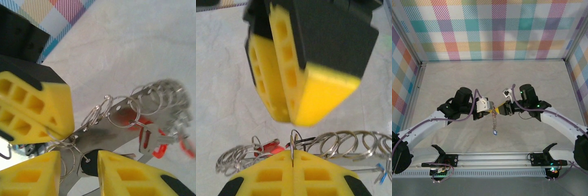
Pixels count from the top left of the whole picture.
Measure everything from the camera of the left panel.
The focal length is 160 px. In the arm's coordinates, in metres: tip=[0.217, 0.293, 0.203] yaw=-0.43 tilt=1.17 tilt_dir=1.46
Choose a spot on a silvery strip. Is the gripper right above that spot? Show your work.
Silvery strip: at (104, 138)
Spot straight below the gripper: (162, 187)
Gap right in the image ≈ 0.006 m, after correcting for the viewing angle (in raw pixels, the point is left of the landing spot)
Gap up in the image ≈ 0.019 m
Image right, in the arm's axes = (cos(yaw), sin(yaw)) = (cos(-0.43), sin(-0.43)) = (0.909, -0.417)
Image up, in the arm's axes = (-sin(yaw), cos(yaw)) = (0.417, 0.909)
Move = gap right × image right + gap up × image up = 0.006 × (0.909, -0.417) + 0.019 × (0.417, 0.909) = (0.013, 0.015) m
New position = tip + move = (0.217, 0.293) + (0.013, 0.015) = (0.230, 0.308) m
Length of the move = √(0.013² + 0.015²) = 0.01985 m
Lined up (within 0.02 m)? 0.01985 < 0.02, so yes
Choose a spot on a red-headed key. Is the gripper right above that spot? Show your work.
Red-headed key: at (147, 137)
Spot straight below the gripper: (162, 187)
Gap right in the image ≈ 0.028 m, after correcting for the viewing angle (in raw pixels, the point is left of the landing spot)
Gap up in the image ≈ 0.022 m
Image right, in the arm's axes = (cos(yaw), sin(yaw)) = (cos(-0.43), sin(-0.43)) = (0.909, -0.417)
Image up, in the arm's axes = (-sin(yaw), cos(yaw)) = (0.417, 0.909)
Move = gap right × image right + gap up × image up = 0.028 × (0.909, -0.417) + 0.022 × (0.417, 0.909) = (0.035, 0.008) m
New position = tip + move = (0.217, 0.293) + (0.035, 0.008) = (0.252, 0.301) m
Length of the move = √(0.035² + 0.008²) = 0.036 m
Lined up (within 0.02 m)? 0.036 ≥ 0.02, so no
